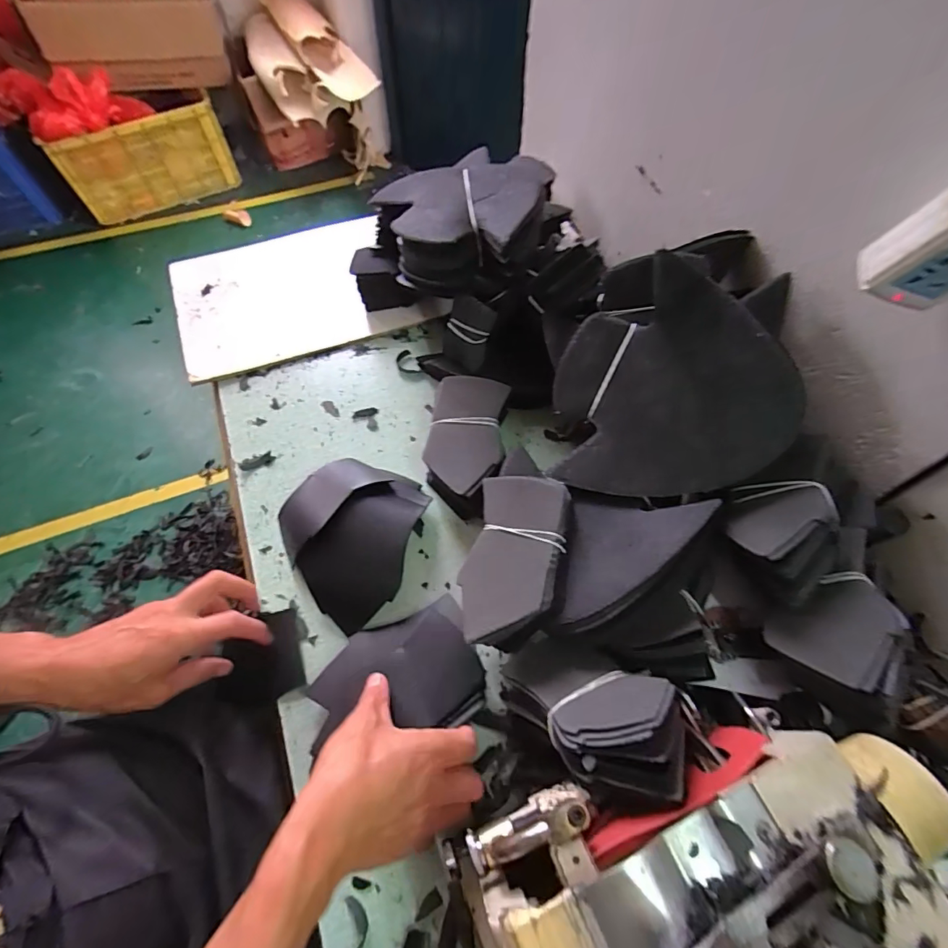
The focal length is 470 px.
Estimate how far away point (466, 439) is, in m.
0.484
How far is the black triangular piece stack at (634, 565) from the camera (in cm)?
39.5
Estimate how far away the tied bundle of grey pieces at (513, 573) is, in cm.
40.7
